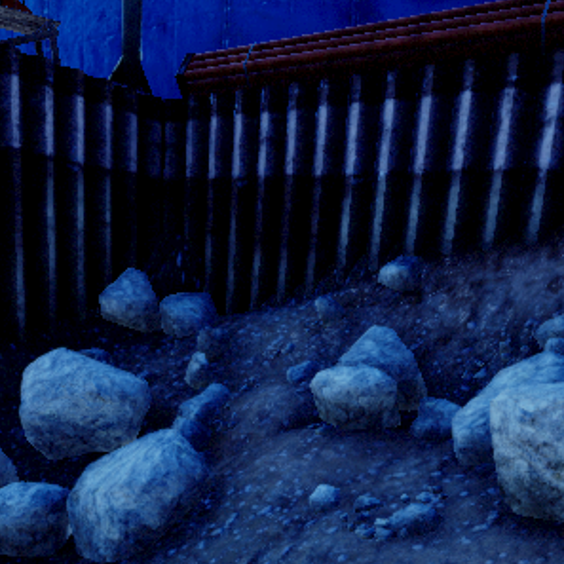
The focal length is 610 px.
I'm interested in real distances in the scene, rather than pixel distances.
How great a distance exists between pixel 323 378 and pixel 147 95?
6748mm

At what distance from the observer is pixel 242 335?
8458 mm

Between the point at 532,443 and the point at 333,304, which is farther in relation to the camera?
the point at 333,304

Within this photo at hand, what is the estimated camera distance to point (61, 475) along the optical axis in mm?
6311

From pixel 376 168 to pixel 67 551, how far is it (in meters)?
6.05

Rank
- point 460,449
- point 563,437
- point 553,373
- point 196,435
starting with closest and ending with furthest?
1. point 563,437
2. point 460,449
3. point 553,373
4. point 196,435

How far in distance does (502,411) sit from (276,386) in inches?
143

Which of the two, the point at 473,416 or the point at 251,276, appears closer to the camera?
the point at 473,416

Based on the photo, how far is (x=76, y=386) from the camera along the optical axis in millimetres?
6351

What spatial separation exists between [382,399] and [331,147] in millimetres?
4663

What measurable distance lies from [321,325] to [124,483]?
3746 millimetres

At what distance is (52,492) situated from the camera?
17.1 ft

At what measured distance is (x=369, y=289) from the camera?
803 cm

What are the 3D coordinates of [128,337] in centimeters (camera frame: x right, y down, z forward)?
(-234, 90, 928)

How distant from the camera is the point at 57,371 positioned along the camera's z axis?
21.9 feet

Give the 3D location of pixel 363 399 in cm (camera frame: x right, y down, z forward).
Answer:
(71, 104, 516)

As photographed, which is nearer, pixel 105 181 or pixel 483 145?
pixel 483 145

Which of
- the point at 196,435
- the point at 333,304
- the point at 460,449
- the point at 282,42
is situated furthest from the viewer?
the point at 282,42

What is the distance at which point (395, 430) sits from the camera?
521 cm

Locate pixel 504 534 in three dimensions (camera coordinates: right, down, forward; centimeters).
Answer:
(119, 135, 304)

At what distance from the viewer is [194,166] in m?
10.4

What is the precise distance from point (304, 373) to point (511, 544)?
12.7ft

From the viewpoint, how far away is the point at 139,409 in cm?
658
